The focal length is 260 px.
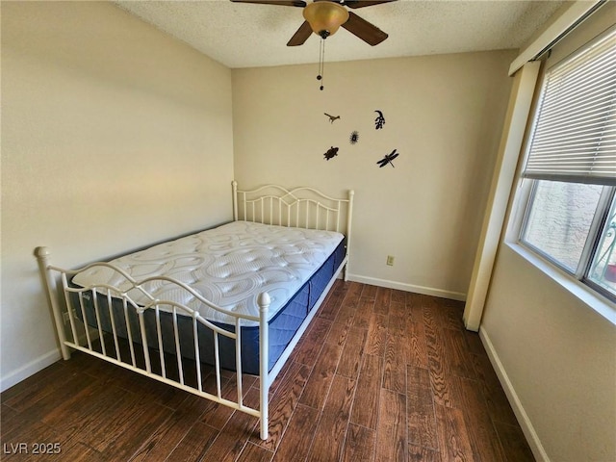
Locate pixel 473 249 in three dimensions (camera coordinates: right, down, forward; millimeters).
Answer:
(1686, 192, 2674)

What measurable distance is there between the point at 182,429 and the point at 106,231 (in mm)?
1469

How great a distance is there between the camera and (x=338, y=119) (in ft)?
9.37

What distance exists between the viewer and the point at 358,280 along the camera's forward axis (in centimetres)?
317

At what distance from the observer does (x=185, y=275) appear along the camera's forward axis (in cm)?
168

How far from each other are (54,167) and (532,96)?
322cm

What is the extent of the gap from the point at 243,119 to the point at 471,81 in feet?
8.02

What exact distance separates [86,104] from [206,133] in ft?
3.90

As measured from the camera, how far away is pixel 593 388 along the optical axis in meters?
1.02

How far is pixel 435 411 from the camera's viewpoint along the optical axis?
153cm

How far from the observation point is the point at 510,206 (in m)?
2.00

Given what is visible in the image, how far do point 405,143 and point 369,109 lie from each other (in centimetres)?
53

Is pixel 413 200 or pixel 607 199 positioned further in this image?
pixel 413 200

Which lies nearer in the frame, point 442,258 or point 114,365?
point 114,365

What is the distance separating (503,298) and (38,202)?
3141 millimetres

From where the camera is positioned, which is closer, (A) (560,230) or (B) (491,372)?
(A) (560,230)

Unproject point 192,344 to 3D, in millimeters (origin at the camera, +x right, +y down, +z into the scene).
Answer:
(-594, 580, 1342)

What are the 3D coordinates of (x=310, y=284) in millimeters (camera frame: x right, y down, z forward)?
(17, 374, 1834)

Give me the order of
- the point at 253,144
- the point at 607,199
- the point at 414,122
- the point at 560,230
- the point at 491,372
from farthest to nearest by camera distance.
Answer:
the point at 253,144 > the point at 414,122 > the point at 491,372 > the point at 560,230 > the point at 607,199

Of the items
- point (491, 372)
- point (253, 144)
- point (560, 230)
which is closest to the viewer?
point (560, 230)

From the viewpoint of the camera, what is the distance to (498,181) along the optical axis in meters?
2.03

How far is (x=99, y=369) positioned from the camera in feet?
5.67

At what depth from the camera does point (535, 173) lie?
5.74 ft
